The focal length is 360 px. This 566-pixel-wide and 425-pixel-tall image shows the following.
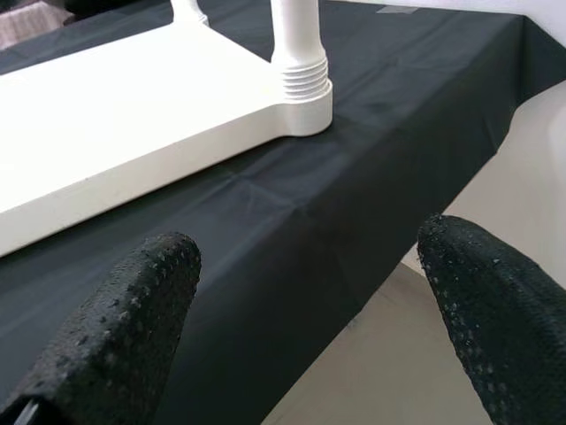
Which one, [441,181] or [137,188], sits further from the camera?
[441,181]

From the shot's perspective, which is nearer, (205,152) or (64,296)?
(64,296)

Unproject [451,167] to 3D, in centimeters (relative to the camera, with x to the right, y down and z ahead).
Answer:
(16.0, -4.1, 35.6)

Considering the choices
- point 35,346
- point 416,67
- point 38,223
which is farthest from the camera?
point 416,67

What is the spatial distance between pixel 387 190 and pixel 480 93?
0.18m

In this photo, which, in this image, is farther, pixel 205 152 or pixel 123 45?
pixel 123 45

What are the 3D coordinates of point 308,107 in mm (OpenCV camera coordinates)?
(16, -79, 282)

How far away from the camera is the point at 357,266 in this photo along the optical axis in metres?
0.28

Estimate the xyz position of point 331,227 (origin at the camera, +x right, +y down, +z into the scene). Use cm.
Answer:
(3.1, 1.2, 26.1)

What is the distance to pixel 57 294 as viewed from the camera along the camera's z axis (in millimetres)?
217

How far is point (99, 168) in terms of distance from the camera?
26.0 centimetres

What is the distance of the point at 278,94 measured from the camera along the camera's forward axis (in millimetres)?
282

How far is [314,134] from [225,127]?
73 mm

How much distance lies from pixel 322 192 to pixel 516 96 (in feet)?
1.07

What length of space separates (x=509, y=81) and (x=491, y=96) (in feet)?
0.15

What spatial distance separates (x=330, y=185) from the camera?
0.26 metres

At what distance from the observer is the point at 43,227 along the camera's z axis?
252mm

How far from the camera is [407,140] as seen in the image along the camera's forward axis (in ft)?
1.02

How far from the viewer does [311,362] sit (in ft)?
0.86

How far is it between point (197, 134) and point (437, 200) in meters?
0.23

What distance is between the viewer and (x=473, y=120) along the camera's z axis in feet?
1.24

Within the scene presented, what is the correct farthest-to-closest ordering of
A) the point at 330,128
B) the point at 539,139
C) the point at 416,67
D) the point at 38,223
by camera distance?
the point at 539,139 → the point at 416,67 → the point at 330,128 → the point at 38,223

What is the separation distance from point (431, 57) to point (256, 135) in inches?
8.71
